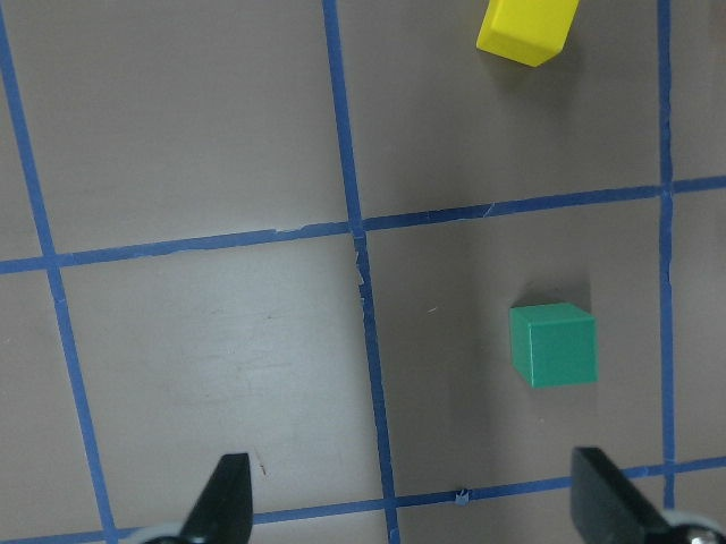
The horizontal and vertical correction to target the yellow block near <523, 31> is 8.8 cm to the right and 19.3 cm up.
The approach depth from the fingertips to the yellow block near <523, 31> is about 20.4 cm.
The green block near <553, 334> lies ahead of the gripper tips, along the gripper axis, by 21.7 cm.
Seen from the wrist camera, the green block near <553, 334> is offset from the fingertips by 11.9 cm to the right.
